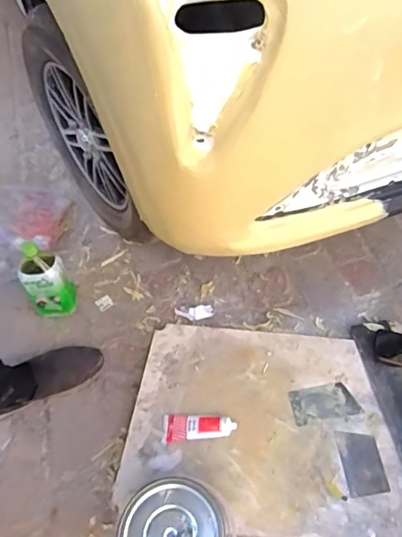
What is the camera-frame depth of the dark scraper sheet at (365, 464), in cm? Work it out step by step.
Edges: (354, 433), (370, 495)
Actual size across the view ~ 11.8 cm
Size in pixels = sqrt((370 - 354)**2 + (495 - 433)**2) = 64 px
Focal length ~ 500 px
Distance from the camera = focal length * actual size / size in pixels = 500 * 11.8 / 64 = 92.2 cm
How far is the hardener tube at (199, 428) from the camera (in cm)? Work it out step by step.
Edges: (163, 428), (236, 428)
Actual size across the view ~ 13.9 cm
Size in pixels = 236 - 163 = 73 px
Distance from the camera = focal length * actual size / size in pixels = 500 * 13.9 / 73 = 95.2 cm
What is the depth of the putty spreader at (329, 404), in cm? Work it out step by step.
Edges: (291, 409), (354, 397)
Actual size across the view ~ 12.6 cm
Size in pixels = sqrt((354 - 291)**2 + (409 - 397)**2) = 64 px
Distance from the camera = focal length * actual size / size in pixels = 500 * 12.6 / 64 = 98.4 cm
